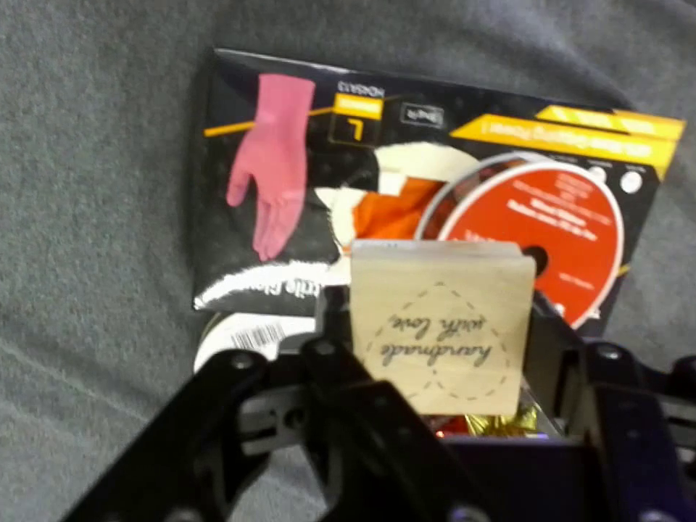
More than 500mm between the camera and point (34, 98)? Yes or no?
no
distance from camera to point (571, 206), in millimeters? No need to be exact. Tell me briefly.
Estimated at 251mm.
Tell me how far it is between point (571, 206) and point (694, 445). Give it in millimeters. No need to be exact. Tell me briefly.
That's roughly 152mm.
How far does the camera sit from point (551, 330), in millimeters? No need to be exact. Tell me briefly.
Close to 140mm.
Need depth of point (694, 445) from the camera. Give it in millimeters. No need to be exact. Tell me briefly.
Its depth is about 117mm.
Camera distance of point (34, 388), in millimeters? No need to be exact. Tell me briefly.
I'd say 343mm.
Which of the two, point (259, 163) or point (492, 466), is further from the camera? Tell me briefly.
Point (259, 163), it's more distant.
